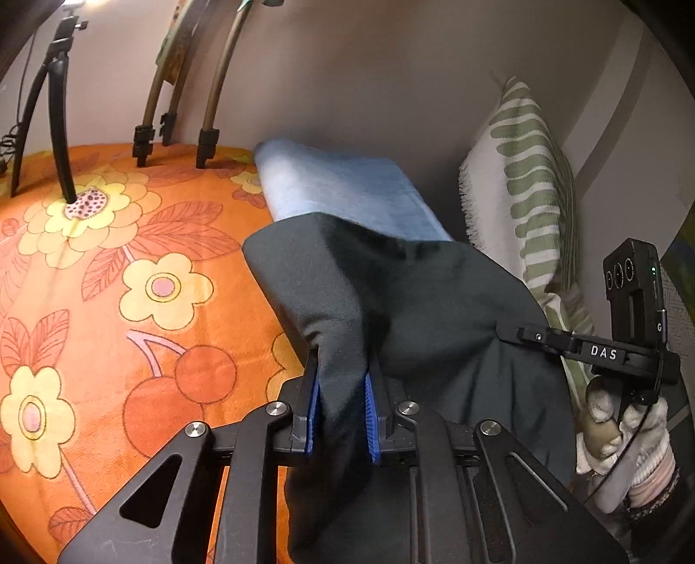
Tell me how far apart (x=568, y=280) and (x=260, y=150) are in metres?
0.945

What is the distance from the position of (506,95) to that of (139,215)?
0.722 meters

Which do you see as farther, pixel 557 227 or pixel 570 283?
pixel 570 283

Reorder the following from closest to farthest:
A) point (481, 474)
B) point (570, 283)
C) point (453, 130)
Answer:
point (481, 474) → point (453, 130) → point (570, 283)

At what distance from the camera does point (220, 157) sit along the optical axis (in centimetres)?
31.9

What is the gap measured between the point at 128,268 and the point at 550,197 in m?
0.643

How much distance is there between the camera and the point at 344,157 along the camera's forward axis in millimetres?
408

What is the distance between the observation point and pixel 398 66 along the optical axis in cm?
33.8

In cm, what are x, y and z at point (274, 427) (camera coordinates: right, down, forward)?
(-2.0, 4.2, 6.9)

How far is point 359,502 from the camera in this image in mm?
80

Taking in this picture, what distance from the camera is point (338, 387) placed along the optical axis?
95 mm

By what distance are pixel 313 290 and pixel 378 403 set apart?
0.061 metres

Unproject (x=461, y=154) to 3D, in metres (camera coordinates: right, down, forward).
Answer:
(0.287, -0.313, 0.535)

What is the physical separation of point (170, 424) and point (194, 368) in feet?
0.123

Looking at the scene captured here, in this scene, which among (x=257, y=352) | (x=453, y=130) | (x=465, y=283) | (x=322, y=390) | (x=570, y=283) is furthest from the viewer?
(x=570, y=283)

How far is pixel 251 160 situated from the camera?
35.1 centimetres

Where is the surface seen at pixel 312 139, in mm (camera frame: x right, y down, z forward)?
(-51, -248, 405)

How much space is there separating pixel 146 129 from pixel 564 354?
46.0 cm

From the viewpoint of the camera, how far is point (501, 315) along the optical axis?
0.573 ft

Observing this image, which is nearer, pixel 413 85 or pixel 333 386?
pixel 333 386

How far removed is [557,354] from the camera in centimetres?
15.4

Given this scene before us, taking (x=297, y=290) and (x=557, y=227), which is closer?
(x=297, y=290)

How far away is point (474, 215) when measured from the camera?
0.505 meters
